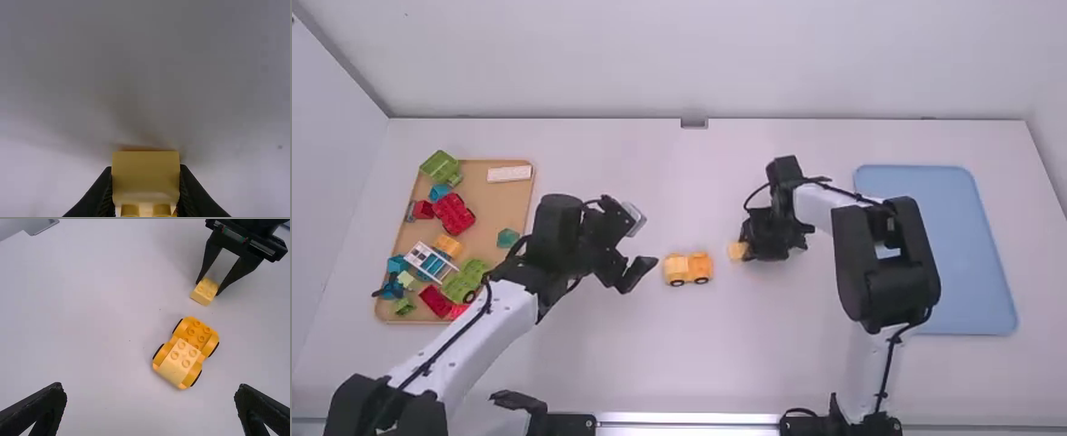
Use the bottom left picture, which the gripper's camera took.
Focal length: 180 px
**Question:** The pale yellow block at <177, 360>, relative to the gripper: left side or right side?
**Answer:** Right, I think.

**Question:** fingertips to the pale yellow block at <177, 360>, forward component along the gripper's pointing direction only?
**Answer:** Around 10.3cm to go.

